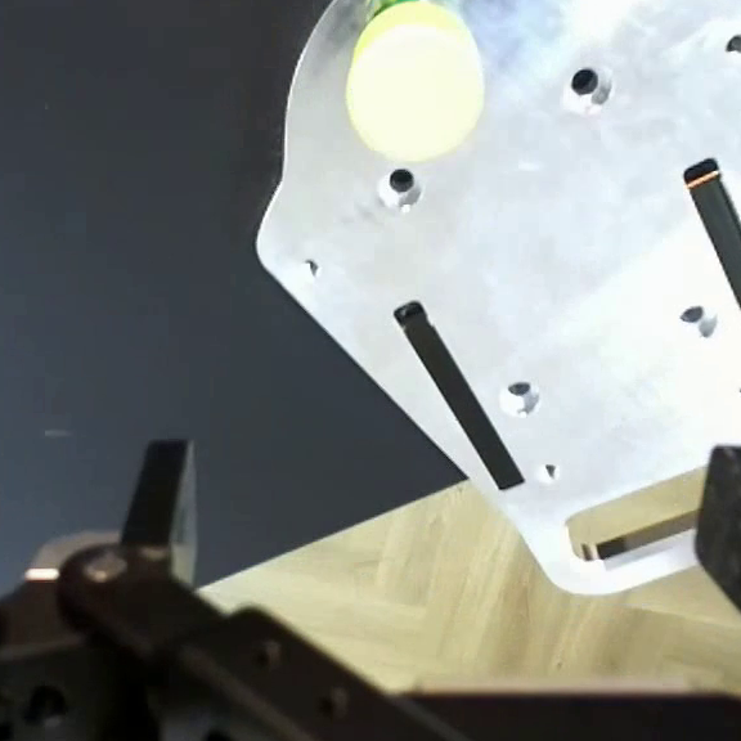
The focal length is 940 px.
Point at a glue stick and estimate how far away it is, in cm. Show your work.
Location: (417, 90)
Edge pixels: (350, 58), (480, 58)
Size in the image = 480 - 350 = 130 px
Physical size ≈ 2.8 cm
Depth = focal length * physical size / size in the image = 940 * 2.8 / 130 = 20.2 cm
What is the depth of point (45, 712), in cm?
11.5
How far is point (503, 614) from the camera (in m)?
1.522
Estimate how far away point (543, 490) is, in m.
0.404
